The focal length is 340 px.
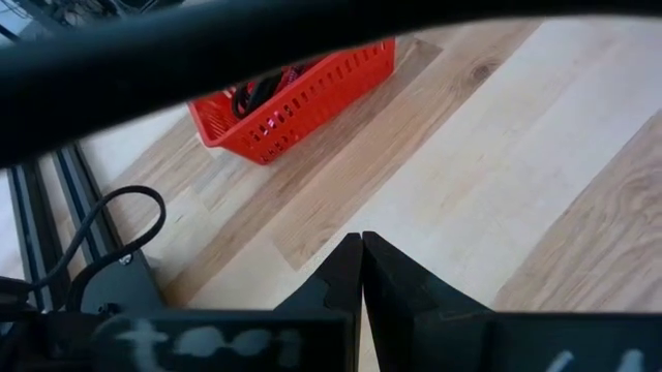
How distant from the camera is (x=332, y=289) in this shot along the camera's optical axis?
0.220 ft

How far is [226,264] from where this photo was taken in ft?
0.779

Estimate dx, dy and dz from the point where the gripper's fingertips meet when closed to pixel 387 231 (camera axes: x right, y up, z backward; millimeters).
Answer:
(23, -7, -98)

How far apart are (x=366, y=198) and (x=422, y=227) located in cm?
4.1

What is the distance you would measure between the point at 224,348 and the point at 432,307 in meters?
0.039

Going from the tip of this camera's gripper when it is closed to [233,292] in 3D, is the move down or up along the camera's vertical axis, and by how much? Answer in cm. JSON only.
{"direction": "down", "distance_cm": 5.1}

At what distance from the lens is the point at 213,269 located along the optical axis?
0.239 m

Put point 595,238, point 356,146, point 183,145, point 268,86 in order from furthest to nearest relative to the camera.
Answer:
point 183,145, point 268,86, point 356,146, point 595,238

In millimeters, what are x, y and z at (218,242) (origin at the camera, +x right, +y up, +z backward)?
(-85, -39, -248)

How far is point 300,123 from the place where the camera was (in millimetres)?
245

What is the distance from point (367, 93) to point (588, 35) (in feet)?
0.487

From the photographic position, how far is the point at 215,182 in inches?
10.83

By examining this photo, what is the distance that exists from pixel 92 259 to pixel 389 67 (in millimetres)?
281

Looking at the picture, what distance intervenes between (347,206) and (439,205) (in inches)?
2.32

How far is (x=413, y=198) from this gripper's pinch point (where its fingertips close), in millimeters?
109

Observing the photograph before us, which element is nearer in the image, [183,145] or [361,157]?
[361,157]

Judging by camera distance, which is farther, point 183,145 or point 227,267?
point 183,145

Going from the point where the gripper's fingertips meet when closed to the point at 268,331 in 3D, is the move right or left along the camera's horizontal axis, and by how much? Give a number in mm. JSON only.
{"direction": "left", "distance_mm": 17}

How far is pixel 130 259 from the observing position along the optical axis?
0.812 feet

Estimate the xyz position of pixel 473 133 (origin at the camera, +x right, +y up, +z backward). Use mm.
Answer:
(90, 36, -215)

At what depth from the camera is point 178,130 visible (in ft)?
1.054

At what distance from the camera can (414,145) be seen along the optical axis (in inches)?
8.90

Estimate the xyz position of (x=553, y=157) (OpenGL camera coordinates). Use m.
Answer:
(0.127, 0.018, -0.192)

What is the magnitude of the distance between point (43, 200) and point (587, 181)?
46.9 cm

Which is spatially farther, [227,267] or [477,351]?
[227,267]

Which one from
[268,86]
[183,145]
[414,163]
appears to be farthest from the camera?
[183,145]

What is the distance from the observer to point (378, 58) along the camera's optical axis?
235 mm
